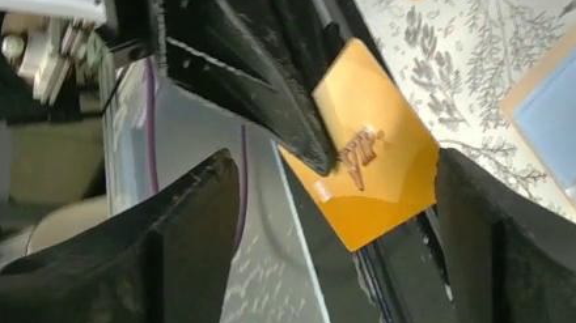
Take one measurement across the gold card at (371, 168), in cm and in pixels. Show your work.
True span ≈ 5.4 cm
Edge pixels: (314, 89), (409, 219)
Apparent span = √((409 - 314)² + (219 - 89)²) = 161 px
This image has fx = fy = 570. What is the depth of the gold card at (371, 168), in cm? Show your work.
Depth = focal length · true span / apparent span = 570 · 5.4 / 161 = 19.1 cm
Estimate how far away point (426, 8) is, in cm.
43.2
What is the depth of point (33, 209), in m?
2.133
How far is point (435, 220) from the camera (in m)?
0.391
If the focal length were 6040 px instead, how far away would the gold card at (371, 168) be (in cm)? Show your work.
Depth = focal length · true span / apparent span = 6040 · 5.4 / 161 = 202.6 cm
